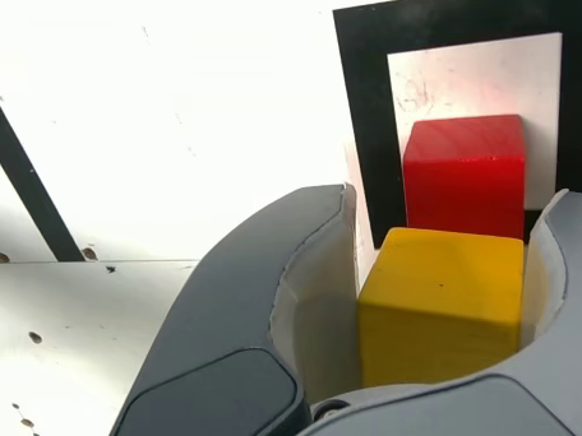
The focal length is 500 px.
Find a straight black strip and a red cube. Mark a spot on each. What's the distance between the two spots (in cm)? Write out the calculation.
Straight black strip: at (4, 145), depth ≈ 24.9 cm
Red cube: at (463, 175), depth ≈ 16.7 cm
Gap across the image ≈ 21.4 cm
Depth gap = 24.9 - 16.7 = 8.2 cm
Straight-line distance = sqrt(gap across the image^2 + depth gap^2) = sqrt(21.4^2 + 8.2^2) = 22.9 cm
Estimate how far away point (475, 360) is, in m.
0.116
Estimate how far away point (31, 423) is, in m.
0.400
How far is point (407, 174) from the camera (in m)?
0.172
